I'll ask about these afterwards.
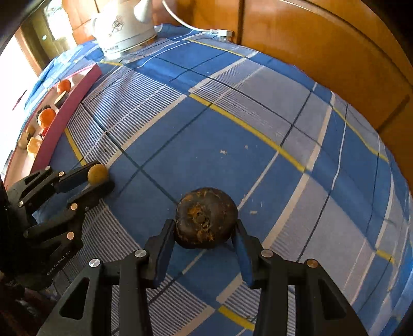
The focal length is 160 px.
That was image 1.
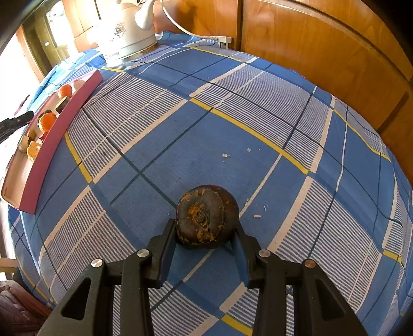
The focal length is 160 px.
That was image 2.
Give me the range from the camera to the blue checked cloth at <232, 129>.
6.4 inches
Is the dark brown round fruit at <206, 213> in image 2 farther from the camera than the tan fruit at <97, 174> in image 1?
No
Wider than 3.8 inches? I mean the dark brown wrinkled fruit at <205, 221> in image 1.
No
